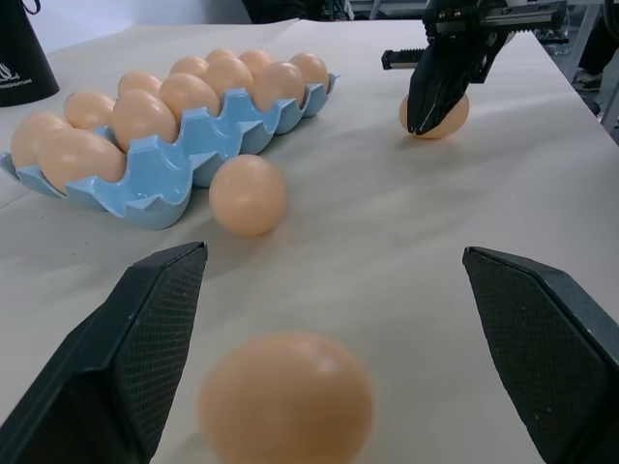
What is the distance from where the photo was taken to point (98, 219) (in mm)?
222

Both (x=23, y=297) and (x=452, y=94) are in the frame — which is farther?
(x=452, y=94)

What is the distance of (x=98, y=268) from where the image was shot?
187 mm

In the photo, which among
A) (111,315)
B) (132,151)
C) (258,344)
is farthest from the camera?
(132,151)

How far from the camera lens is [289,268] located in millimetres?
173

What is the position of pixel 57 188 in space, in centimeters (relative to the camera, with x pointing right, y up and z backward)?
(-13.7, 2.4, -20.7)

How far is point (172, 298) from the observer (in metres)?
0.078

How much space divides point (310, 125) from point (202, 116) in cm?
9.9

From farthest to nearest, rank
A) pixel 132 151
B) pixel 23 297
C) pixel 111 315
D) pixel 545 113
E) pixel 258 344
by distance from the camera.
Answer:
pixel 545 113 > pixel 132 151 > pixel 23 297 > pixel 258 344 > pixel 111 315

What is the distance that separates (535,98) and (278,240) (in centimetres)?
28.0

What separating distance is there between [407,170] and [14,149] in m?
0.238

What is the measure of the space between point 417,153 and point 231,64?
6.50 inches

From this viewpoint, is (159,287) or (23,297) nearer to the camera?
(159,287)

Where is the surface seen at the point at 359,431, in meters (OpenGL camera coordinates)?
(0.013, -0.051, -0.096)

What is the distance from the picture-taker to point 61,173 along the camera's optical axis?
20.1cm

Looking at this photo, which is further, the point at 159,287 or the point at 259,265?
the point at 259,265

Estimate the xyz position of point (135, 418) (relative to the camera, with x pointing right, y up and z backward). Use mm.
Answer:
(-28, -31, -63)

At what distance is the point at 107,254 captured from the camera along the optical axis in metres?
0.195

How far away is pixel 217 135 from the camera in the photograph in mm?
249

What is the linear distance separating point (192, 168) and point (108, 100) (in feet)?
0.377

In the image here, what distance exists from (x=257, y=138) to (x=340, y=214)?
85 mm

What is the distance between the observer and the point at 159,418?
7.2cm

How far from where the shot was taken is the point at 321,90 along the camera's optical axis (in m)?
0.306
